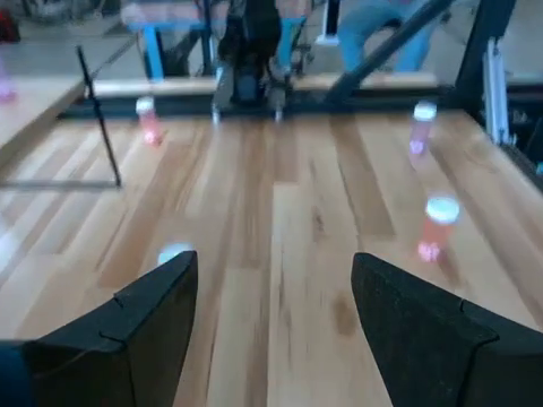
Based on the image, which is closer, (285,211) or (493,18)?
(285,211)

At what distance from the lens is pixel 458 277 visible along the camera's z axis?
1.159ft

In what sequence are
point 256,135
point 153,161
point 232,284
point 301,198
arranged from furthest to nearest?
point 256,135 > point 153,161 > point 301,198 > point 232,284

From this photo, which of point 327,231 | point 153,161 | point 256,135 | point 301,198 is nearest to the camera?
point 327,231

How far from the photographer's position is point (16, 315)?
1.056 feet

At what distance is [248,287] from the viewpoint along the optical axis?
13.67 inches

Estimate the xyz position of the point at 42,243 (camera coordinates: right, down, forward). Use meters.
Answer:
(-0.259, 0.045, 0.396)

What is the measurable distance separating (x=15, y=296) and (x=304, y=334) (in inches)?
11.03

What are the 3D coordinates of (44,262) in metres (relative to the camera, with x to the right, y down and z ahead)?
(-0.242, 0.063, 0.373)

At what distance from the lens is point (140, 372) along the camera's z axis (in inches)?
2.38

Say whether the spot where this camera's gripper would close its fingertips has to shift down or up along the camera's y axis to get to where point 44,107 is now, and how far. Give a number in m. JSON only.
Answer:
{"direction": "up", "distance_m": 0.109}

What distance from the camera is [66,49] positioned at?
148.23 inches

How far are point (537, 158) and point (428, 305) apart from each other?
0.739 m

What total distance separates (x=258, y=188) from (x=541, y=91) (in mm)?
517

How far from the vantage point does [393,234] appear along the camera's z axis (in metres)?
0.400

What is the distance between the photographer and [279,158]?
1.725 feet

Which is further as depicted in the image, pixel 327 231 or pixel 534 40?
pixel 534 40

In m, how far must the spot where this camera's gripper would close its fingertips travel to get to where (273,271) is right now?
0.257

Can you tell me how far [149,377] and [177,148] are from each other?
1.695ft

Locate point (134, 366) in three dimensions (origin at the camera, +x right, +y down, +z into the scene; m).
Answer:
(-0.022, 0.026, 0.057)

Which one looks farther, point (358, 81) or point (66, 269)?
point (358, 81)

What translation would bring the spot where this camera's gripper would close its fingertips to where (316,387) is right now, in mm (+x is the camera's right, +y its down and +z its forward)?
(30, 117, 164)

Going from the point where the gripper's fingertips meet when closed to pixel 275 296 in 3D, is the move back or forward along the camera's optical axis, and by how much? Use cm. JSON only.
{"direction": "forward", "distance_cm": 22.9}

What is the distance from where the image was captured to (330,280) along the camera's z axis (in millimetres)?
352

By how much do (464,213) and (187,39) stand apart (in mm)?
2046

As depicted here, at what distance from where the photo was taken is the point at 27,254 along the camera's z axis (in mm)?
382

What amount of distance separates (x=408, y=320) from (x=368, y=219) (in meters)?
0.349
